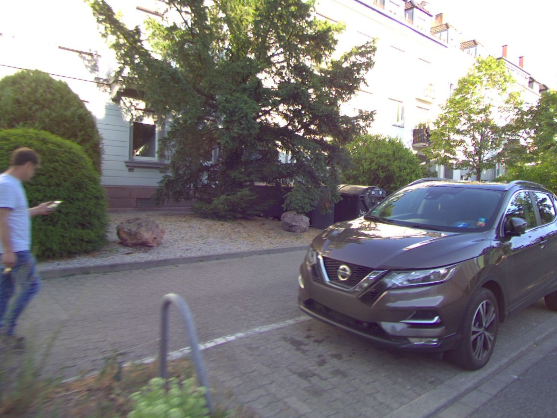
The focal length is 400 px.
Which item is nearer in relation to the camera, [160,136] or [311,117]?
[160,136]

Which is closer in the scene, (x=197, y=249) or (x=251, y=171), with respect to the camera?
(x=197, y=249)

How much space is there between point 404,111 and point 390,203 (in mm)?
21127

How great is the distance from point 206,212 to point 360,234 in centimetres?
805

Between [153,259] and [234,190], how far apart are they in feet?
15.3

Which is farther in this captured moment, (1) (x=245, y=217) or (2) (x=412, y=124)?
(2) (x=412, y=124)

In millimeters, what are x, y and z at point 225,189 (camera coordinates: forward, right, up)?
(11506, -1520, 547)

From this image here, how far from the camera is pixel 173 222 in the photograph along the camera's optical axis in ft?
34.5

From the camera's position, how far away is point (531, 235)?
4.11 meters

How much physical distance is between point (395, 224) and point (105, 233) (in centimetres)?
575

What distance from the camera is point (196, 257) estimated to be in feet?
23.9

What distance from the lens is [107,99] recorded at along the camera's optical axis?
13111 millimetres

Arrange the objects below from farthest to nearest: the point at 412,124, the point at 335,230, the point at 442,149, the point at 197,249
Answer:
the point at 412,124, the point at 442,149, the point at 197,249, the point at 335,230

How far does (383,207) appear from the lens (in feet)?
16.4

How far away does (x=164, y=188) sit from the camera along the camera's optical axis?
11534 millimetres

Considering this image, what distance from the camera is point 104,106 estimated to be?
13093 mm

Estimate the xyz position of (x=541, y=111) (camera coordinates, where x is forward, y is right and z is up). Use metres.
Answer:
(19.14, 12.67, 4.51)

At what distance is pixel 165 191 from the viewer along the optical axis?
1294 cm

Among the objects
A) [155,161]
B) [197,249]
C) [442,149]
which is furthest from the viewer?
[442,149]

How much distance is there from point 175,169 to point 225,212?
223 cm

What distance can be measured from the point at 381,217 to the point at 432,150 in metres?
17.9

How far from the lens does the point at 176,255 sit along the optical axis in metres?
7.24

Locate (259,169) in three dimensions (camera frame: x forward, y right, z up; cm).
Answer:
(1070, -51, 102)
